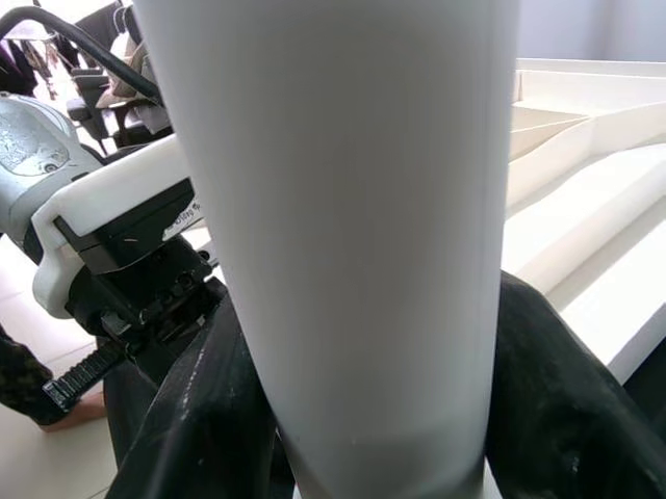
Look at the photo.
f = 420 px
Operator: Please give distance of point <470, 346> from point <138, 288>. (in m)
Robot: I'd say 0.13 m.
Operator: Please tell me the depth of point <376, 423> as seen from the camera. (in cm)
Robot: I'd estimate 6 cm.
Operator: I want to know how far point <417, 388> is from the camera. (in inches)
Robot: Roughly 2 in.
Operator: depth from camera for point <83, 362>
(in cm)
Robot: About 16 cm.
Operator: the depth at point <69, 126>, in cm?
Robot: 19 cm or so.
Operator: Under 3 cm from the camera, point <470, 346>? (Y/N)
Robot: N
